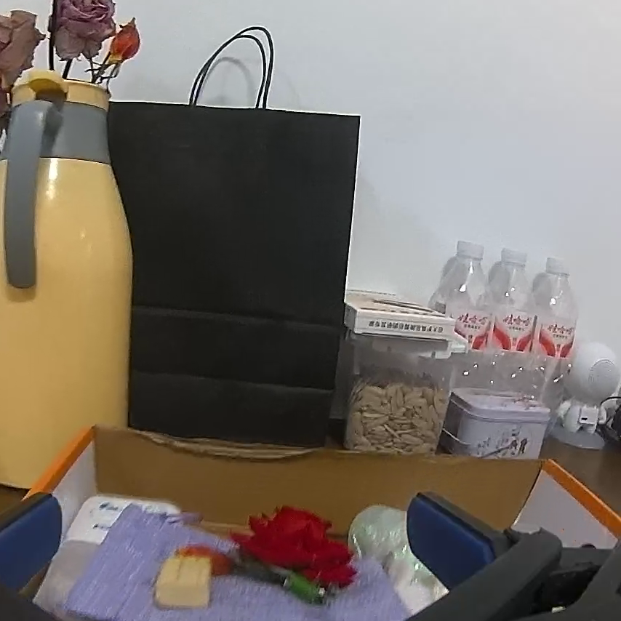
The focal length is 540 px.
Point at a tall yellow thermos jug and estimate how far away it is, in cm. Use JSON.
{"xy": [46, 259], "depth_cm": 35.2}
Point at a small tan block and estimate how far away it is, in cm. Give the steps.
Location: (184, 577)
Endpoints: (155, 582), (209, 582)
Size in the image = 209 − 155 = 54 px
Actual size ≈ 2.2 cm
Depth = focal length × actual size ÷ size in the image = 540 × 2.2 ÷ 54 = 22.0 cm
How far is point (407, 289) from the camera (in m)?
0.62
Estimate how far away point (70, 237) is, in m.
0.36
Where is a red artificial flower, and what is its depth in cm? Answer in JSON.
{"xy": [289, 538], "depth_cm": 23.1}
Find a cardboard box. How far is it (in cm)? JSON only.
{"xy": [224, 482], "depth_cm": 35.4}
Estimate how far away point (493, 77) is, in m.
0.55
